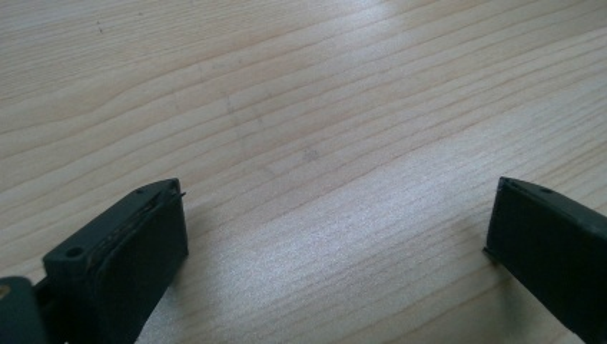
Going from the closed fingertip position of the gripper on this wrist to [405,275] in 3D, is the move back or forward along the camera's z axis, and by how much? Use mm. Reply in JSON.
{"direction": "back", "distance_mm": 19}

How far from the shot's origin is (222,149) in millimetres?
112

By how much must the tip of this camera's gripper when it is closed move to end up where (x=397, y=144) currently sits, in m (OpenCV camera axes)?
(0.024, -0.017, 0.000)

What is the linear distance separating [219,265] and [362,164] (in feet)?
0.19

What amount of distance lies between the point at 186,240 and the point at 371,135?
0.239 feet

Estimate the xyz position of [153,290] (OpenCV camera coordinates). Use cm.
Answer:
(-3.4, 2.7, 7.1)

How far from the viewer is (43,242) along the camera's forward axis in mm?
98

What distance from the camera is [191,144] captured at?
4.47 inches

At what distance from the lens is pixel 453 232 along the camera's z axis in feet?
0.32

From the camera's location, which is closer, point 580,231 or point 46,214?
point 580,231

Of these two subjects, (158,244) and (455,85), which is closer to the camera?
(158,244)

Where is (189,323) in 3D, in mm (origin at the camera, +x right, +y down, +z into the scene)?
(-32, 43, 88)

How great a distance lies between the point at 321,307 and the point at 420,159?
0.197ft

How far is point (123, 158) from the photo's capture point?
0.11 meters

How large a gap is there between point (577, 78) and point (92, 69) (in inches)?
7.90

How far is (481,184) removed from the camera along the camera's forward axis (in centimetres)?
10.6

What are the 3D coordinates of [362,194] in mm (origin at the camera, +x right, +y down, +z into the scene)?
(20, 8, 105)

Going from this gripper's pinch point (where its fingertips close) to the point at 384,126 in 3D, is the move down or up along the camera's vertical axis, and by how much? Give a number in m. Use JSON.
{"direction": "up", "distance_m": 0.023}

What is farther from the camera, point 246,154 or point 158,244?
point 246,154

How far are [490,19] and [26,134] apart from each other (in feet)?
0.66

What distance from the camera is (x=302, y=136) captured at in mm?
114

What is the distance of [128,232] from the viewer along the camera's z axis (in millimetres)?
62

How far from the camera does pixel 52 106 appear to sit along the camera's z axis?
0.398 ft

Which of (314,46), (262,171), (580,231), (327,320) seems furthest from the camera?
(314,46)

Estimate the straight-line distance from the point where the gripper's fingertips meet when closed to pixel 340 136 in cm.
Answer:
2.0

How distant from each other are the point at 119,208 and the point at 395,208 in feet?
0.26

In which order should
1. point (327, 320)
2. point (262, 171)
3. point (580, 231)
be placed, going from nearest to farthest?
point (580, 231), point (327, 320), point (262, 171)
